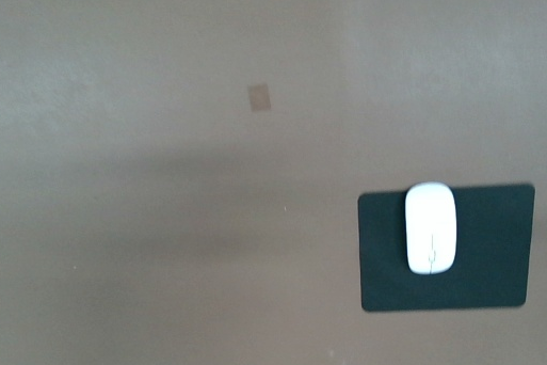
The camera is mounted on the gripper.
**Question:** Jaw opening for the mouse @ column 429, row 202? A rough figure will do. Tell me briefly.
**Answer:** Somewhere near 6 cm.

**Question:** how long the mouse @ column 429, row 202 in real life
A rough figure will do. Tell me briefly.
**Answer:** Maybe 11 cm.

